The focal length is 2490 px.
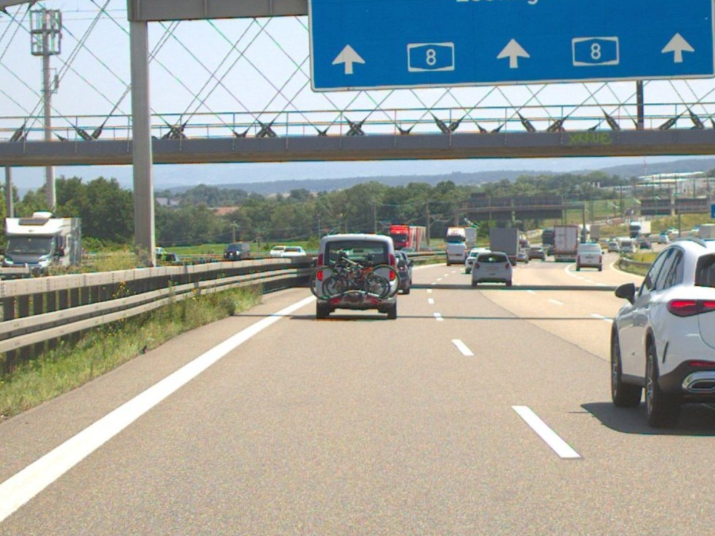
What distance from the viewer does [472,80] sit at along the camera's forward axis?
186 ft

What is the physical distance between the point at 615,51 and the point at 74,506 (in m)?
42.9

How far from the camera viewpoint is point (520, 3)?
2230 inches

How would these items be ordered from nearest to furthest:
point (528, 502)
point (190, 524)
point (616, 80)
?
point (190, 524) < point (528, 502) < point (616, 80)

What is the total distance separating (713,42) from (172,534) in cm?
4445

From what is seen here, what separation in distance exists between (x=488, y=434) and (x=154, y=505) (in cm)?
653

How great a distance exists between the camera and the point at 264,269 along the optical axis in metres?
76.9

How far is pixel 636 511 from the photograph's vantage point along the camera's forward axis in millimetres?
14901

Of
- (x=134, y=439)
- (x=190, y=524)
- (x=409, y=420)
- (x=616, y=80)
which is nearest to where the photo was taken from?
(x=190, y=524)

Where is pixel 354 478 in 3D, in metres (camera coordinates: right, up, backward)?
(-0.02, -1.42, -16.83)

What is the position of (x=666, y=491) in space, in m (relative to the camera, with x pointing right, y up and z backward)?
(2.02, -1.45, -16.23)

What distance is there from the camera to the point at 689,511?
14975 millimetres

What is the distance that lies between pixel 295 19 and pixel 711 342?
39.1 meters

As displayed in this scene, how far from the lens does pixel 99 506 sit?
1492cm

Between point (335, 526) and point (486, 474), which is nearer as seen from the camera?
point (335, 526)

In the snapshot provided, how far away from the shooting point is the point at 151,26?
5691 cm

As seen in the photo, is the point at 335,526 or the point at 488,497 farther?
the point at 488,497

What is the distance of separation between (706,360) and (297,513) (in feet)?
18.9

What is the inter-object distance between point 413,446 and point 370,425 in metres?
2.49

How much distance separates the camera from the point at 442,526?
550 inches

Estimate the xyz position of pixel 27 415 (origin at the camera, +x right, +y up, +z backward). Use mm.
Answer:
(-2935, -1309, -22235)

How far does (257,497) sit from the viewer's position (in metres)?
15.6

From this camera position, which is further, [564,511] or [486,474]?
[486,474]
